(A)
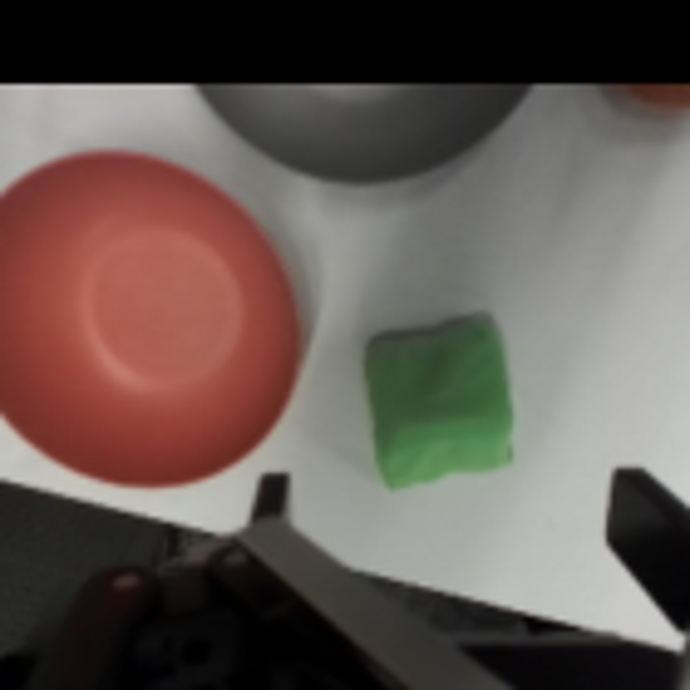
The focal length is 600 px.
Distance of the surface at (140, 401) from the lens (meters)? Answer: 0.367 m
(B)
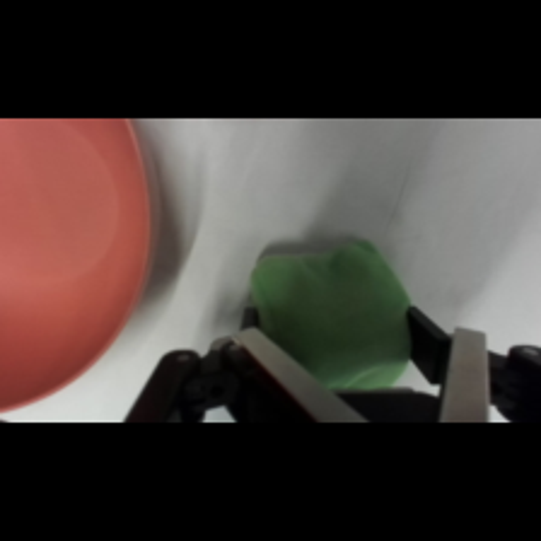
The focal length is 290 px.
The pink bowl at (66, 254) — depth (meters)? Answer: 0.163 m
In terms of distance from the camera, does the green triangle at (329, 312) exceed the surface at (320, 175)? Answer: nope
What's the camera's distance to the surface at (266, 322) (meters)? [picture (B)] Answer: 0.133 m
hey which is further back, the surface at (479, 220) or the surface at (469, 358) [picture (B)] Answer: the surface at (479, 220)
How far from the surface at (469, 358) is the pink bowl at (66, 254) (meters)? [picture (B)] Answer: 0.195 m
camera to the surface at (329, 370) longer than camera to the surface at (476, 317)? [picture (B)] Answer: nope
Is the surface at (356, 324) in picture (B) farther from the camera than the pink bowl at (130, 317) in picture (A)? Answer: nope
